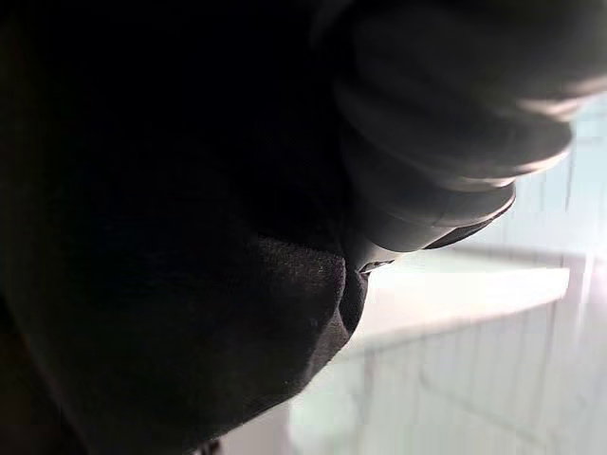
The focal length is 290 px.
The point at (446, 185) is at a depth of 6.9 cm.
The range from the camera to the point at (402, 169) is 6.9 cm.
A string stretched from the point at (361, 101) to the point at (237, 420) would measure 7.8 cm.
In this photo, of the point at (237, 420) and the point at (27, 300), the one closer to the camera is the point at (27, 300).
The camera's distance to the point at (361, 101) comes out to 6.3 cm.
